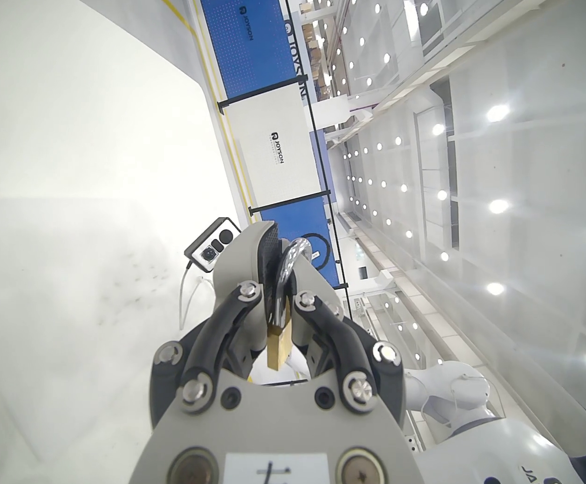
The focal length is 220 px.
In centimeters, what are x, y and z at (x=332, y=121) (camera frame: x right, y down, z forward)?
(91.7, -277.3, 513.6)

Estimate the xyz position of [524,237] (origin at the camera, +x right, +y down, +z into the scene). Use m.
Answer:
(3.573, -0.069, 3.342)

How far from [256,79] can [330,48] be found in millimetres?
4585

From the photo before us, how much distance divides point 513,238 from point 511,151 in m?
1.348

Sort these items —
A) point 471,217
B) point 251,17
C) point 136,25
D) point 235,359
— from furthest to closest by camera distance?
point 471,217
point 251,17
point 136,25
point 235,359

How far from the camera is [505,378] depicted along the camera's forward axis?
394.0 centimetres

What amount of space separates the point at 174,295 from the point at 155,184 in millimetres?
171

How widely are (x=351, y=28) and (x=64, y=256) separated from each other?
730.4cm

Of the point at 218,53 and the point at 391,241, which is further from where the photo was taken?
the point at 391,241

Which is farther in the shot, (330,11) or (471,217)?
(330,11)

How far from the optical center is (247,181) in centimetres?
306.5

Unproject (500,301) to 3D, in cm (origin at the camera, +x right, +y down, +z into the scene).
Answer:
(372.0, 106.3, 390.8)

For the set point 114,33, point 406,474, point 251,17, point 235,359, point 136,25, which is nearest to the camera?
point 406,474

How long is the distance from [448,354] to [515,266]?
227.5 cm

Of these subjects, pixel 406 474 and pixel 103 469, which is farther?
pixel 103 469

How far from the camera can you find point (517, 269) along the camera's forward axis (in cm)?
352.3

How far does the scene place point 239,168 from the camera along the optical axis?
118.24 inches

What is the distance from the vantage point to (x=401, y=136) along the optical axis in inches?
210.77

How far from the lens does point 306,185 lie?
3043 mm

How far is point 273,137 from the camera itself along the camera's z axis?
112.15 inches

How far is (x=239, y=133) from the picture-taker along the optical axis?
112.34 inches

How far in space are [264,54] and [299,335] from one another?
131.05 inches

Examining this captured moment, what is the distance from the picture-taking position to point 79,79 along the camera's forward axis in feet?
0.702
